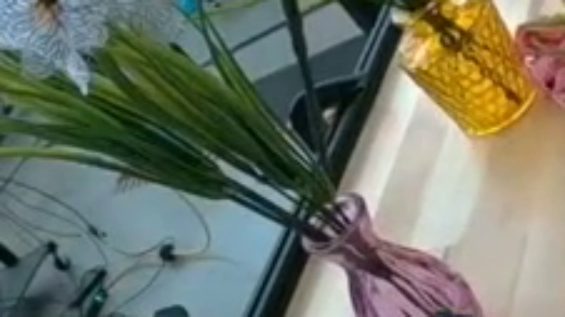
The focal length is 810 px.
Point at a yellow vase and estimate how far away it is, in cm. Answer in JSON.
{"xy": [461, 58], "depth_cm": 52.7}
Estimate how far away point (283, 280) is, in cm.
58.9
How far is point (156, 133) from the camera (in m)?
0.305
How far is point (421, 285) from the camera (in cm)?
39.9
